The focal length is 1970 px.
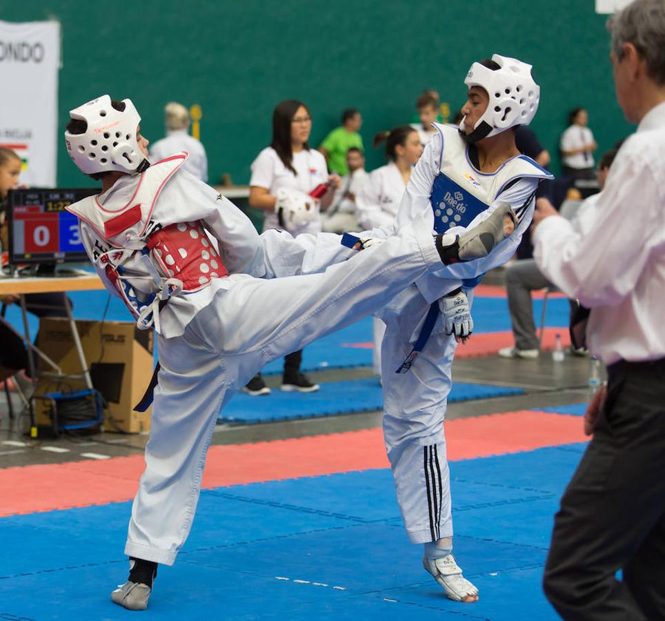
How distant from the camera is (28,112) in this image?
82.3 feet

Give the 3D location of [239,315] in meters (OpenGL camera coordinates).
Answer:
(-0.32, -0.02, -6.84)

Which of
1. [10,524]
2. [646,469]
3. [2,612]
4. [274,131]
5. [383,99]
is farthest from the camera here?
[383,99]

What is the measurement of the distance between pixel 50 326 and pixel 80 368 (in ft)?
1.48

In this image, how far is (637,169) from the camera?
443 centimetres

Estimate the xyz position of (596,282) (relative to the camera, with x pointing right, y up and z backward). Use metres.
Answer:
(0.61, 0.06, -4.52)

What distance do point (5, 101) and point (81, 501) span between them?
1554cm

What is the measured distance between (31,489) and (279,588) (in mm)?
2845

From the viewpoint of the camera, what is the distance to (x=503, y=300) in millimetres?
24523

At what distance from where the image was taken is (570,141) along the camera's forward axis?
36.3 m

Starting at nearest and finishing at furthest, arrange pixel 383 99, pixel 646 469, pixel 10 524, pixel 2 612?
1. pixel 646 469
2. pixel 2 612
3. pixel 10 524
4. pixel 383 99

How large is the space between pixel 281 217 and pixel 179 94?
16.1 meters

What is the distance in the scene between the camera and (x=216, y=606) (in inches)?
275

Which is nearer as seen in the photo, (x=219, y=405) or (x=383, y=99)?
(x=219, y=405)

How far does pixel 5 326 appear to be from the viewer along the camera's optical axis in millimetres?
12587

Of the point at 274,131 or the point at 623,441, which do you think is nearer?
the point at 623,441

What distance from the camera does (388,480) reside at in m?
10.4

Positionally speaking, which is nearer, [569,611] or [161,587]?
[569,611]

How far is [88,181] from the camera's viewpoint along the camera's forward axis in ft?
88.5

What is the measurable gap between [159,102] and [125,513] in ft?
64.8

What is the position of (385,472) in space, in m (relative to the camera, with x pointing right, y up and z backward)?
(0.29, -0.89, -10.79)

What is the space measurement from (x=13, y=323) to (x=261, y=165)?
18.1 ft

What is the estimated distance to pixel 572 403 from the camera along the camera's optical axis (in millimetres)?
14297
